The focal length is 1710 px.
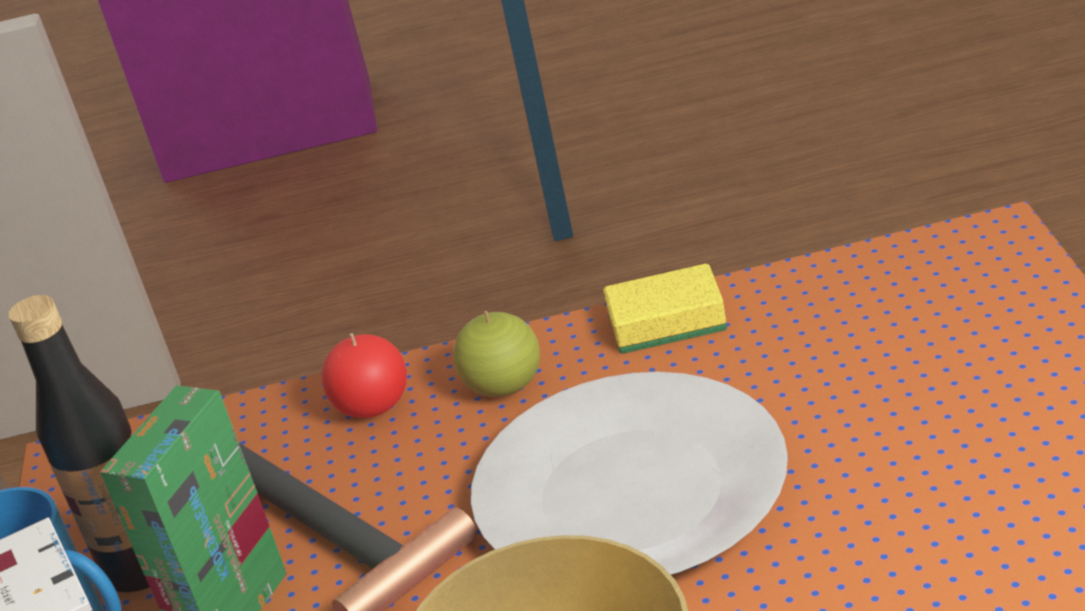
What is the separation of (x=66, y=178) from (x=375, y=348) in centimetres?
153.2

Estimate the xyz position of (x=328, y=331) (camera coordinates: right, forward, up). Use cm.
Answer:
(-38.1, 303.8, -4.6)

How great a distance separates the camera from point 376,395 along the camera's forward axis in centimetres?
131.4

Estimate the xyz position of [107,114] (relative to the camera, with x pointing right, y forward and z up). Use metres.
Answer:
(-1.006, 3.954, 0.442)

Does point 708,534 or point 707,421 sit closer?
point 708,534

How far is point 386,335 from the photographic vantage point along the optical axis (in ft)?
9.822

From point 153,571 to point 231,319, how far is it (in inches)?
80.55

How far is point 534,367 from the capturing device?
1318 mm

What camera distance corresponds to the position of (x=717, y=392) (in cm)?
126.1

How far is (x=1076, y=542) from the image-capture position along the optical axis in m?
1.097

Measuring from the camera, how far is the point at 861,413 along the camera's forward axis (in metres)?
1.240

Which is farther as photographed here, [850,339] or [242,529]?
[850,339]

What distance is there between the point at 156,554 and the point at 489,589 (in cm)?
22.1

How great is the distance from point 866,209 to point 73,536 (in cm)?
200.3

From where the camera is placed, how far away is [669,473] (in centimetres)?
122.0

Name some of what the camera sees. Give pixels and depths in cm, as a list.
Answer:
- sponge [665,308]: 134.1 cm
- plate [635,467]: 123.2 cm

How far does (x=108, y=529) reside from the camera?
47.06 inches

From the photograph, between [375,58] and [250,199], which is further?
[375,58]
